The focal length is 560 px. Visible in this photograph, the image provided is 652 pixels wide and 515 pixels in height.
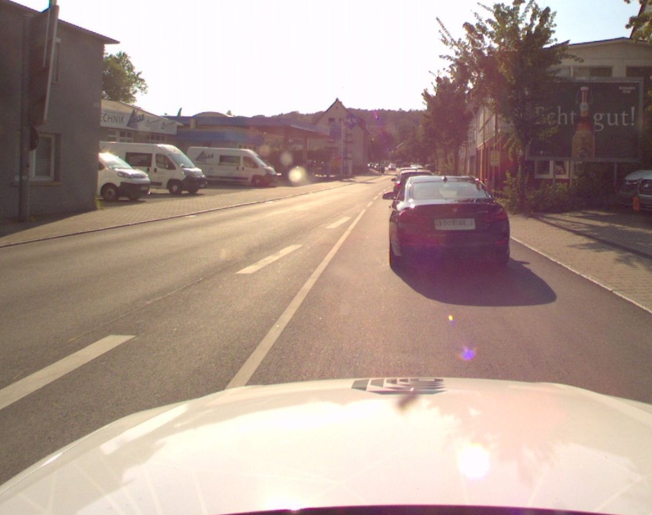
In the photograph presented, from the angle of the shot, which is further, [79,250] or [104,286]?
[79,250]

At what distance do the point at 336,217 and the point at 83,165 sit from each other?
8.14 meters

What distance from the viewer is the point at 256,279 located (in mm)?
7966

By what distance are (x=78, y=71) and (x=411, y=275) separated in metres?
14.3

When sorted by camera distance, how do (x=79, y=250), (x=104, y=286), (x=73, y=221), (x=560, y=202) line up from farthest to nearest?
(x=560, y=202) → (x=73, y=221) → (x=79, y=250) → (x=104, y=286)

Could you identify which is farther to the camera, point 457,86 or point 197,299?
point 457,86

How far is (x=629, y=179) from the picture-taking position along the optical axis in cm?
1563

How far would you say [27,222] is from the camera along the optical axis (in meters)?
15.2

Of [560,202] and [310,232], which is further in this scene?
[560,202]

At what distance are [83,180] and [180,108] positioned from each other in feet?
127

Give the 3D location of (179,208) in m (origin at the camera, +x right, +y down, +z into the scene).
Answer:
(-5.08, -1.81, 20.71)

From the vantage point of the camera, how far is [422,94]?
3446 centimetres

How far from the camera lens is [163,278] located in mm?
8287

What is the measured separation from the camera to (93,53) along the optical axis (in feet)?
59.1

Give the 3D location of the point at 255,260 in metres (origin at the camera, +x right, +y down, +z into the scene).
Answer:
(-1.11, 0.01, 9.68)

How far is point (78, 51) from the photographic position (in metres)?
17.4

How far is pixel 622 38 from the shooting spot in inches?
859

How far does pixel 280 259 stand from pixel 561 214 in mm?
10340

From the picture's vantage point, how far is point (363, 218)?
1677 cm

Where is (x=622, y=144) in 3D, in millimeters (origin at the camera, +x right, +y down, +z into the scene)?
(9968, -3677, 17407)

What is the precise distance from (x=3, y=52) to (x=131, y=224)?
541 centimetres

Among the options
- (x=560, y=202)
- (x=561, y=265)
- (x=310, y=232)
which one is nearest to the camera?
(x=561, y=265)

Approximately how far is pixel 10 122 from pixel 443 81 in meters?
24.8
